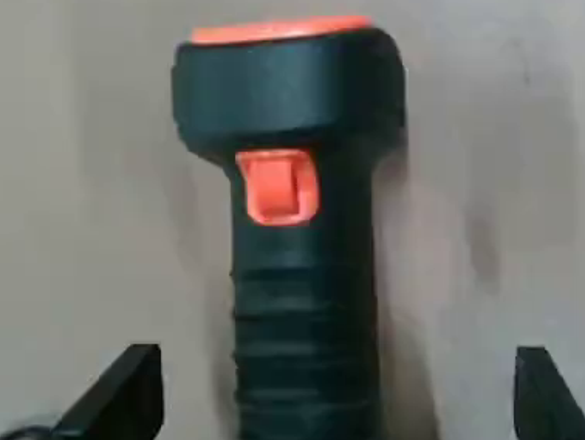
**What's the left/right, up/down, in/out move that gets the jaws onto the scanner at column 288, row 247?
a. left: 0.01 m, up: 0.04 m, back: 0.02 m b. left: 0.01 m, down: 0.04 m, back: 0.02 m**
a.

